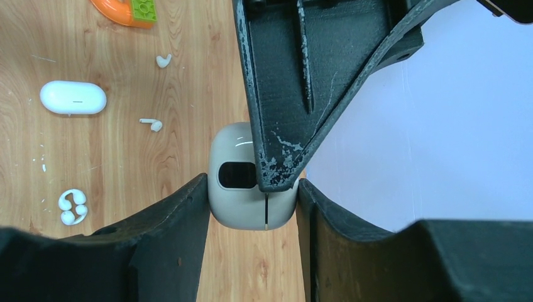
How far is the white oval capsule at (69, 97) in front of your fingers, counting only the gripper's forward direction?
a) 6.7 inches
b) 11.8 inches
a
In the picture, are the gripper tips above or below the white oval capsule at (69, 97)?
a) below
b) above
a
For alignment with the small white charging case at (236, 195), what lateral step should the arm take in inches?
left 0.3 inches
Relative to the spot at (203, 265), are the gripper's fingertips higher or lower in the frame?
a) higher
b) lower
a
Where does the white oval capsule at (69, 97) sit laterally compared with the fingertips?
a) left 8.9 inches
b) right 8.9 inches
a
